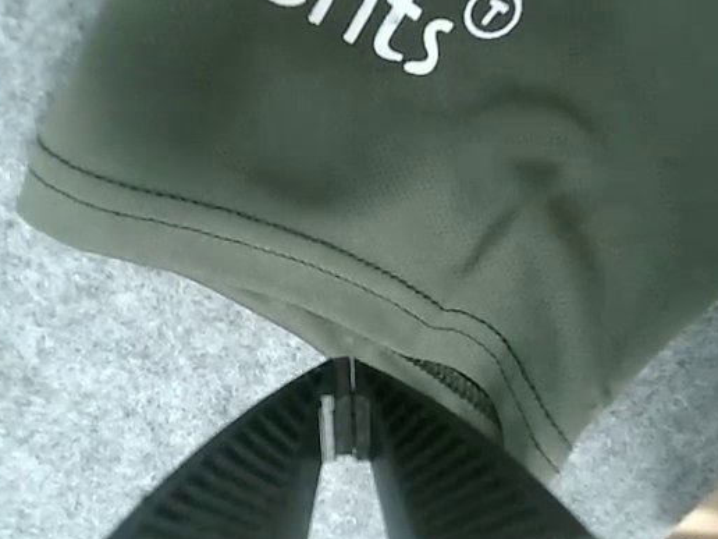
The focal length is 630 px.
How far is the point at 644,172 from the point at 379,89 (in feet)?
0.232

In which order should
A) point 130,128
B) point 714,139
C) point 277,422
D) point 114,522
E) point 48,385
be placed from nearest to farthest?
point 277,422 → point 130,128 → point 714,139 → point 48,385 → point 114,522

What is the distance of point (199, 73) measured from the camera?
129 mm

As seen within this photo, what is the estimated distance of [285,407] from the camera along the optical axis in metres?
0.115

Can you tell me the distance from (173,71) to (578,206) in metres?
0.099

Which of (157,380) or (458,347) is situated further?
(157,380)

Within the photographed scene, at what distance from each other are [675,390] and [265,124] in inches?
5.63

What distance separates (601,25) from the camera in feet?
0.464

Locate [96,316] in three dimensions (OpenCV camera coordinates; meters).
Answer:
(-0.069, 0.012, 0.170)

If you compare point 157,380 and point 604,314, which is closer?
point 604,314

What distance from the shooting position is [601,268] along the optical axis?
15.4 centimetres

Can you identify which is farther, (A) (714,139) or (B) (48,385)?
(B) (48,385)

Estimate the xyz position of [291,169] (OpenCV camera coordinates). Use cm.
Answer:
(-1.5, -2.2, 13.9)

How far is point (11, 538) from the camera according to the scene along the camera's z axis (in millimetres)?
204

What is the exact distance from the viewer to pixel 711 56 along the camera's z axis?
5.70 inches

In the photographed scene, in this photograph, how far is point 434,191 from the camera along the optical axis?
0.152 m

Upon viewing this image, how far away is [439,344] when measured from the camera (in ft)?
0.518

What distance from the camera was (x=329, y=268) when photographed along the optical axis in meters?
0.148

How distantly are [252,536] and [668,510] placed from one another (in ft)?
0.566

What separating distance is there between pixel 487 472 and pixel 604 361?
0.078 meters

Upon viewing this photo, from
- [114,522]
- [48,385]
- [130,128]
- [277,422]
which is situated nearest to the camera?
[277,422]

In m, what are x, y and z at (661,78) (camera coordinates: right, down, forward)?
(0.072, -0.045, 0.147)

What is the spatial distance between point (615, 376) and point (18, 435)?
0.168 meters
